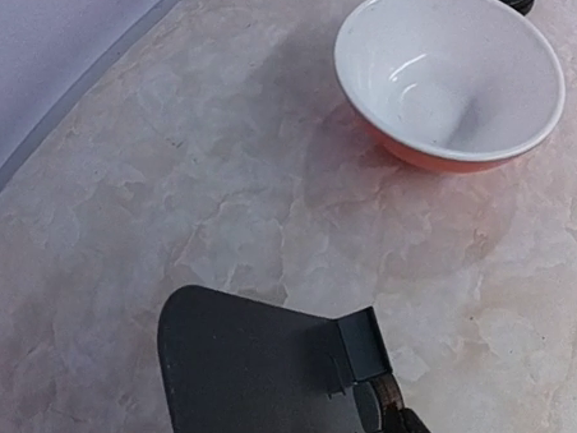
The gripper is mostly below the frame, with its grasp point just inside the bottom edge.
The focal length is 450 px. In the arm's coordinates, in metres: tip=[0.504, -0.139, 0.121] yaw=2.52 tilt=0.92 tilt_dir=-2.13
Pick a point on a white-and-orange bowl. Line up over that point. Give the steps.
White-and-orange bowl: at (453, 81)
Where the gripper would land: (328, 422)
Offset right in the image ≈ 0.082 m
Offset up in the image ≈ 0.176 m
Image right, in the arm's axes = (cos(yaw), sin(yaw)) = (cos(2.52), sin(2.52)) = (-0.813, 0.582)
Image up, in the arm's axes = (-sin(yaw), cos(yaw)) = (-0.582, -0.813)
Move = offset right × image right + offset up × image up = 0.082 × (-0.813, 0.582) + 0.176 × (-0.582, -0.813) = (-0.169, -0.095) m
Goal = tip + move = (0.504, -0.139) + (-0.169, -0.095) = (0.335, -0.234) m
Distance to move = √((-0.169)² + (-0.095)²) = 0.194 m
Already lined up (within 0.02 m)? 0.194 ≥ 0.02, so no
